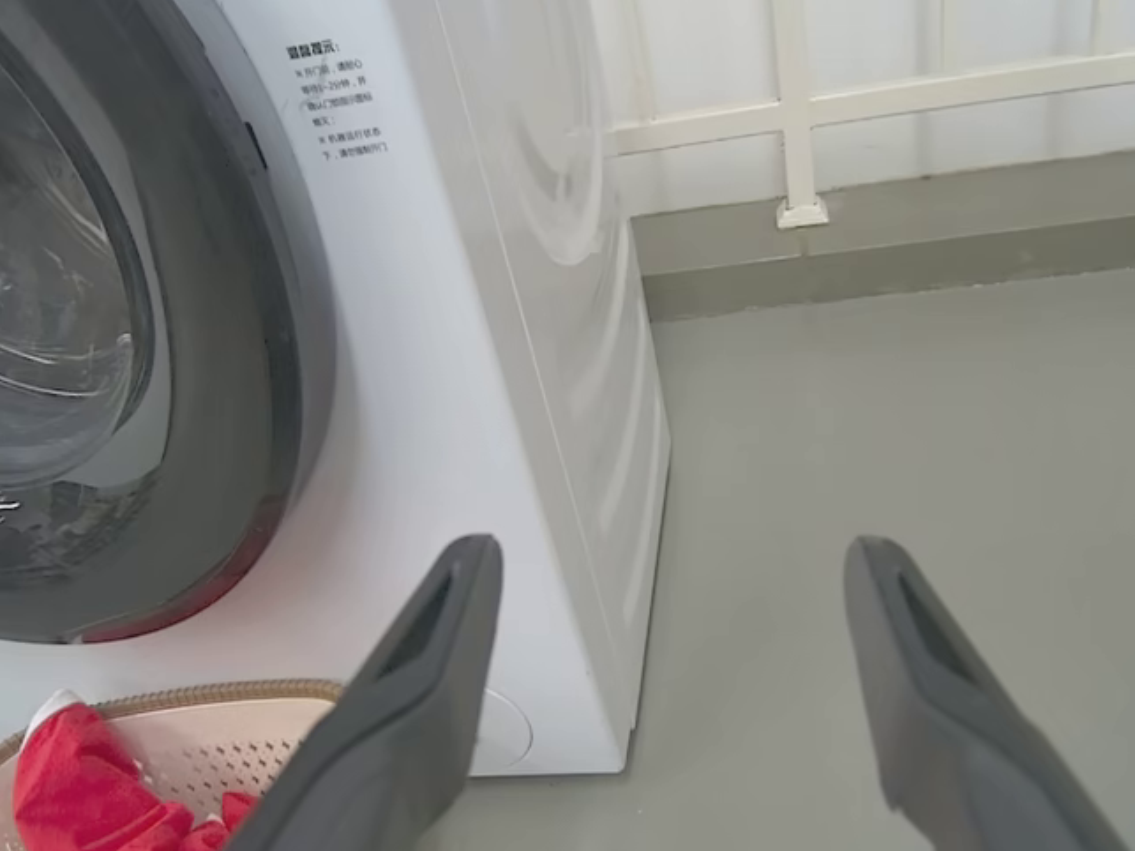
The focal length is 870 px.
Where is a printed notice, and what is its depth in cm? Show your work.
Pixel: (329, 71)
Edge pixels: (321, 39), (355, 157)
Size in pixels = sqrt((355 - 321)**2 + (157 - 39)**2) = 123 px
Physical size ~ 4.5 cm
Depth = focal length * physical size / size in pixels = 870 * 4.5 / 123 = 31.8 cm
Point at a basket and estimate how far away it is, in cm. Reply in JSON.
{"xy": [210, 737], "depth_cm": 54.4}
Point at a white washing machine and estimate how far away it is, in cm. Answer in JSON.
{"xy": [76, 265], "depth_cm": 41.6}
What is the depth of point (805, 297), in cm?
108.8
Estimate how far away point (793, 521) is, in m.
0.770
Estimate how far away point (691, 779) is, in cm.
56.3
